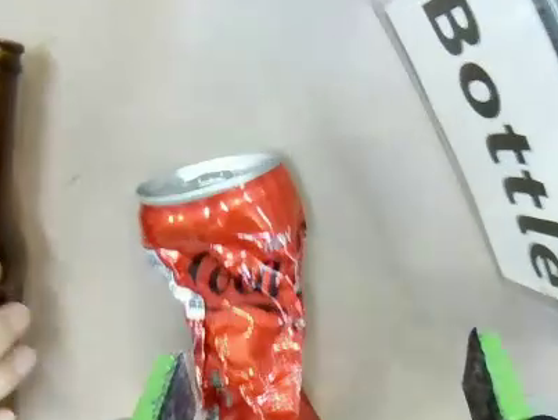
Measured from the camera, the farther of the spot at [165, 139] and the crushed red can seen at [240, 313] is the spot at [165, 139].
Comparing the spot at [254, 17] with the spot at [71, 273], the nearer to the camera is the spot at [254, 17].
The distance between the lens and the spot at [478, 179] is 16.9 centimetres.
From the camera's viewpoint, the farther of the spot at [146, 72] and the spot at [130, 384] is the spot at [130, 384].
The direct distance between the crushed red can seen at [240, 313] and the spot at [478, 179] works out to 9.6 centimetres.
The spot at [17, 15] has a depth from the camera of 18.6 centimetres.
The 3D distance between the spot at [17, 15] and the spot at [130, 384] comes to 17.8 centimetres.
